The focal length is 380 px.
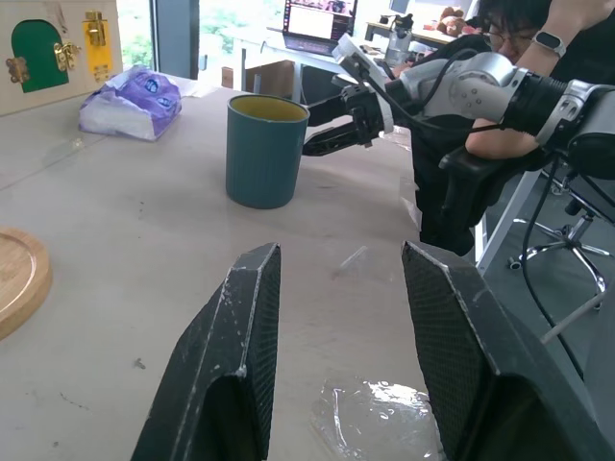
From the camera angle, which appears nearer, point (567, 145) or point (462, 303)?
point (462, 303)

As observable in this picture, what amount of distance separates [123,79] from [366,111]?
301mm

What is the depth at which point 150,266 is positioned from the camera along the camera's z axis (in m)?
0.284

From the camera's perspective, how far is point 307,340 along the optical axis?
0.253m

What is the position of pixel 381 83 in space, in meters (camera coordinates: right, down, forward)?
(0.075, -0.154, 0.386)

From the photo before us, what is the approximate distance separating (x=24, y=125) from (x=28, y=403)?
1.250 ft

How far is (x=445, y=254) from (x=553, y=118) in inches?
13.09

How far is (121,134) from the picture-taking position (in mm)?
451

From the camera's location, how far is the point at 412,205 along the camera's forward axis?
446 mm

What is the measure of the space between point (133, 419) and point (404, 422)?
0.483 feet

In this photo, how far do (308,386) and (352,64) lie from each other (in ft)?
1.011

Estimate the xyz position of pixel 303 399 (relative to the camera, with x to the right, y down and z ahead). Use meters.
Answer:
(-0.003, 0.097, 0.217)

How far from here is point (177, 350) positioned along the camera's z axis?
0.065 m

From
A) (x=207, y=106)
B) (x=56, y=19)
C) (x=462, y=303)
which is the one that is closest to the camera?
(x=462, y=303)

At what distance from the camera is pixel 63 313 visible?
9.33 inches

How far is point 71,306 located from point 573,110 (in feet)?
1.395

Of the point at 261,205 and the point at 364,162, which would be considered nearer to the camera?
the point at 261,205

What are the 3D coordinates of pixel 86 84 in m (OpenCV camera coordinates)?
(-0.312, -0.208, 0.524)

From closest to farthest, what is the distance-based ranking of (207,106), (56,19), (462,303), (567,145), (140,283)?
(462,303), (140,283), (567,145), (56,19), (207,106)

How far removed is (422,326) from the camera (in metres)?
0.086

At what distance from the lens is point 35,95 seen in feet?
1.504

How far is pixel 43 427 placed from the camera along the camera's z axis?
18.1 centimetres

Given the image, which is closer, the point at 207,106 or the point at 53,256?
the point at 53,256
